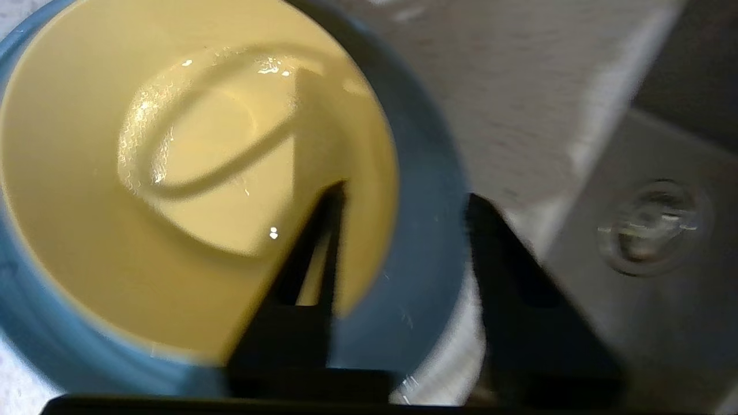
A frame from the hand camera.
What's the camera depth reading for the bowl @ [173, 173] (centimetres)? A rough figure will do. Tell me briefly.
The distance from the camera to the bowl @ [173, 173] is 18 centimeters.
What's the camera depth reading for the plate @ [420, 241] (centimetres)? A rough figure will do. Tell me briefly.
The distance from the camera to the plate @ [420, 241] is 18 centimeters.
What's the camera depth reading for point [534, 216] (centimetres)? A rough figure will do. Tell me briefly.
The distance from the camera to point [534, 216] is 19 centimeters.
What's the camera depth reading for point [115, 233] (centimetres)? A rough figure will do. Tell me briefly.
The distance from the camera to point [115, 233] is 17 centimeters.
